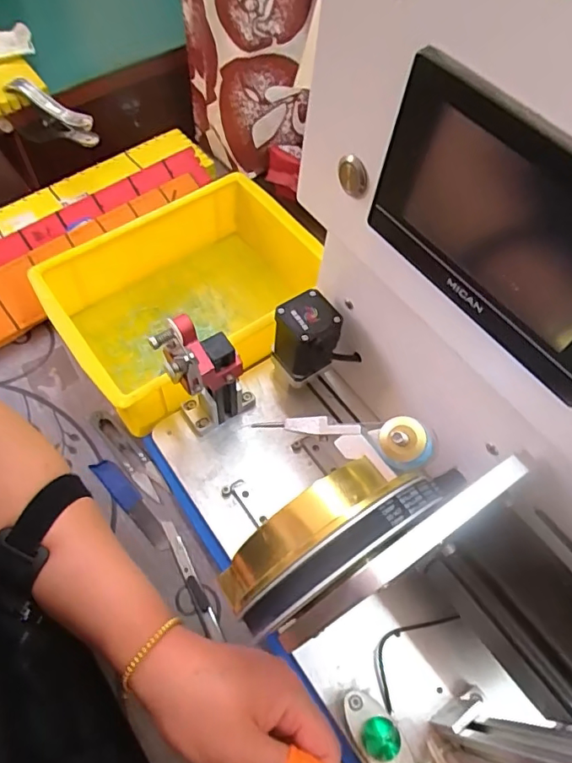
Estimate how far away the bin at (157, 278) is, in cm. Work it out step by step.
Opposite edges: (75, 361), (295, 220)
Real span ≈ 27.3 cm
Span in the image = √((295 - 75)² + (361 - 220)²) = 261 px
Focal length ≈ 500 px
Distance = focal length · real span / span in the image = 500 · 27.3 / 261 = 52.3 cm
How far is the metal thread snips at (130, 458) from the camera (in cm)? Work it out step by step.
Opposite edges: (99, 413), (161, 504)
Real span ≈ 10.1 cm
Span in the image = √((161 - 99)² + (504 - 413)²) = 110 px
Distance = focal length · real span / span in the image = 500 · 10.1 / 110 = 45.9 cm
